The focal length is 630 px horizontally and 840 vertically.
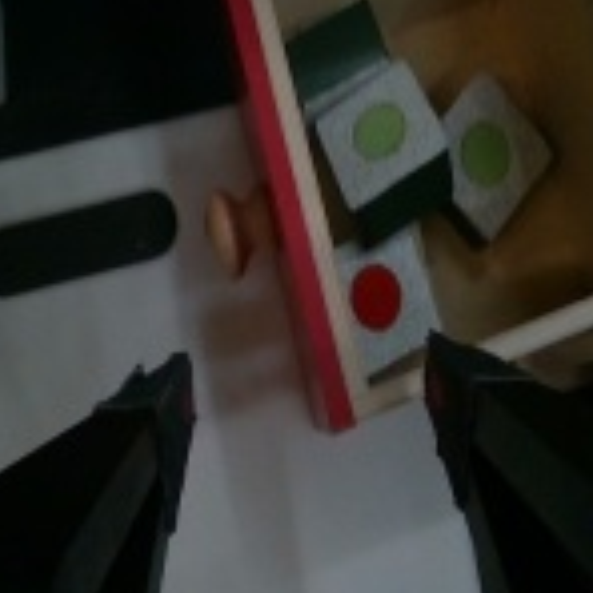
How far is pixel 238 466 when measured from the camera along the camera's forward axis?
239 mm

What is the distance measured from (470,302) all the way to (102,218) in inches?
5.86

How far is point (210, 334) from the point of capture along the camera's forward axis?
24.5 centimetres

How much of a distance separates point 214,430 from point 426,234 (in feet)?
0.336

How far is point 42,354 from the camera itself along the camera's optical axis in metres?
0.239

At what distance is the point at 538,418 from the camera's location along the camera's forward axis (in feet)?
0.333

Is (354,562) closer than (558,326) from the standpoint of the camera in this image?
No

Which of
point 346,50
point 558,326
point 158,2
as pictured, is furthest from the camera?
point 158,2

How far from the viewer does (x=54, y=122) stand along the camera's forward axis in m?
0.253

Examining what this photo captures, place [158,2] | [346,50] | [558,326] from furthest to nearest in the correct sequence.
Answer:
1. [158,2]
2. [346,50]
3. [558,326]

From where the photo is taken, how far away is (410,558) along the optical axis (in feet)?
0.784

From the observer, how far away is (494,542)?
0.116 m

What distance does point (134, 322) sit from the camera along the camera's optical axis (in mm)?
243

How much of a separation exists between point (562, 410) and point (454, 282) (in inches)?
5.95

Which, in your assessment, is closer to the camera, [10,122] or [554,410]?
[554,410]

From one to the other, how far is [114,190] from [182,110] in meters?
0.037

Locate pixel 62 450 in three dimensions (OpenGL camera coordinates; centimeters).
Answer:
(-3.7, -1.8, -9.9)

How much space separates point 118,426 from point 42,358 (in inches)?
5.85

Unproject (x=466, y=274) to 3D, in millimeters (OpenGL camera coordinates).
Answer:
(68, 7, -254)

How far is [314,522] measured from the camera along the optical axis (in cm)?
23.8

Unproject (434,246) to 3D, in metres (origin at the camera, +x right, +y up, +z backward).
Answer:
(0.055, 0.015, -0.255)

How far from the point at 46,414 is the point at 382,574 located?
135 millimetres
